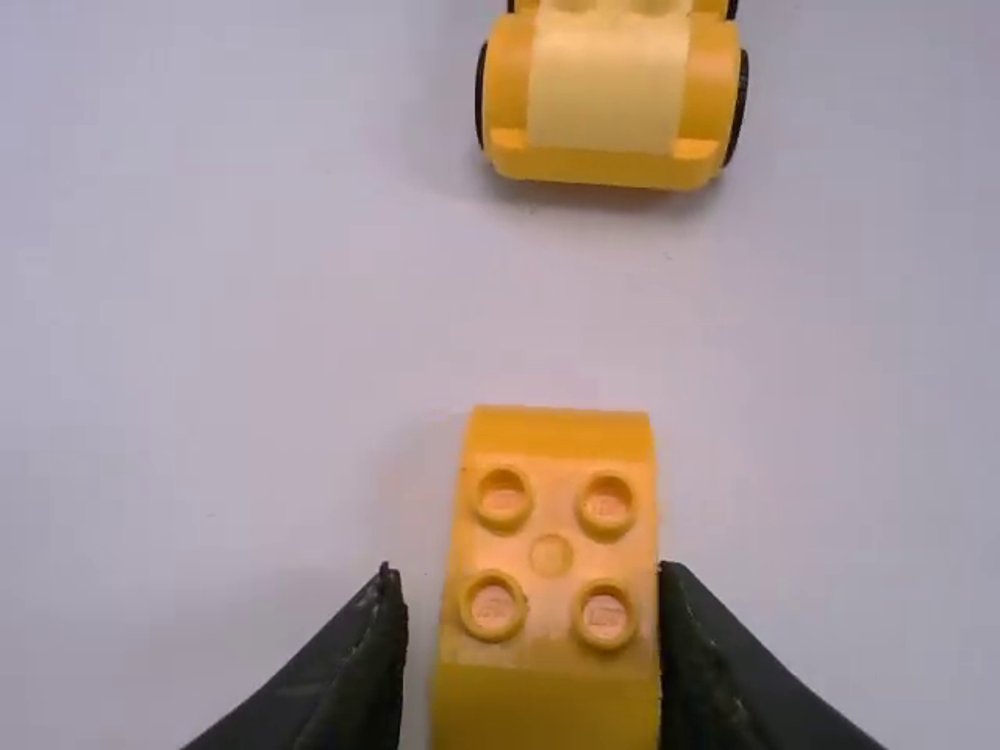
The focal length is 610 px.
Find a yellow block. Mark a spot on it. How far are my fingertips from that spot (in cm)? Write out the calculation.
Where the fingertips would meet: at (516, 602), depth ~ 9.5 cm
Yellow block: at (547, 639), depth ~ 8.3 cm
Forward = object depth - fingertip depth = 8.3 - 9.5 = -1.2 cm
Right of the fingertips ~ 0.4 cm
Down from the fingertips ~ 0.1 cm
Straight-line distance = sqrt(forward**2 + right**2 + down**2) = sqrt((-1.2)**2 + 0.4**2 + 0.1**2) = 1.3 cm
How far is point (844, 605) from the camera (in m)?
0.106
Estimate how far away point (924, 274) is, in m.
0.138
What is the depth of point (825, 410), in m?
0.123
